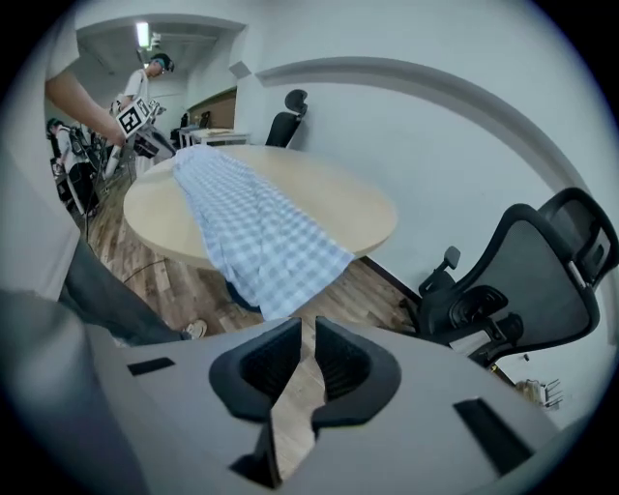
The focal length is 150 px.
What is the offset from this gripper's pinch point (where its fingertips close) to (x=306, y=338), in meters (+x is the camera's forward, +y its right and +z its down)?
(0.651, 0.005, 0.488)

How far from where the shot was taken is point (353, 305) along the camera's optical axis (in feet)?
3.173

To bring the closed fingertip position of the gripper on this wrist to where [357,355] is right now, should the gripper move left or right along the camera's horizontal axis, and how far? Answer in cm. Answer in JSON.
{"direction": "right", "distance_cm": 3.3}

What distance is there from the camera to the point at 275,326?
8.6cm

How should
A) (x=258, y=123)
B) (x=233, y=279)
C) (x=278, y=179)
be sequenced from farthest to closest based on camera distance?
1. (x=258, y=123)
2. (x=278, y=179)
3. (x=233, y=279)

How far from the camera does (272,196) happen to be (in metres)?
0.305

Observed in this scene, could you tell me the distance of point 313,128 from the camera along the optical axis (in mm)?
1115

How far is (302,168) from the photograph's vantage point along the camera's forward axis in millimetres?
537

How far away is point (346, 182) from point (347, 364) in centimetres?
56.7

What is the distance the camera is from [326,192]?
1.297 ft

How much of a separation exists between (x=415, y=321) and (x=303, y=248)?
3.509 ft

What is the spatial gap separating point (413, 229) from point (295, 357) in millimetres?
1133

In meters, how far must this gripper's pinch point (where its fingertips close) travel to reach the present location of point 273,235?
0.144

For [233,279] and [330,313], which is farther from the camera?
[330,313]

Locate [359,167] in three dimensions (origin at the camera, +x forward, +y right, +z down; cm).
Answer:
(101.0, 40.2, -58.5)

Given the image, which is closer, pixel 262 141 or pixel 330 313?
pixel 330 313

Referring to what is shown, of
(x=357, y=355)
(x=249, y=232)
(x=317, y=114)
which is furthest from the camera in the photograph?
(x=317, y=114)

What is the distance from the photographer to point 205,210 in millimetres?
235

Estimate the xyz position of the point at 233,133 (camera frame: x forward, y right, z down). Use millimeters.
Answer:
(1259, -780, -1186)

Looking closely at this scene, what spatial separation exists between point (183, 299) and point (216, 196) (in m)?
0.878

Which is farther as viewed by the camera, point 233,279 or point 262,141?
point 262,141

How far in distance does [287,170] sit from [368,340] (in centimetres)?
52.9

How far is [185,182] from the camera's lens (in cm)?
30.7

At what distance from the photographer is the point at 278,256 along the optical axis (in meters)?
0.204

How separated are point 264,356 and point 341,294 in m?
1.043

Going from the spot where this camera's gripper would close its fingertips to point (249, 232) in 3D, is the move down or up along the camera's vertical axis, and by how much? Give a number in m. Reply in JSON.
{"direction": "up", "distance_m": 0.072}

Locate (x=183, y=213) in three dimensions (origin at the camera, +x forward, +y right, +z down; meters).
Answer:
(0.223, -0.229, -0.058)
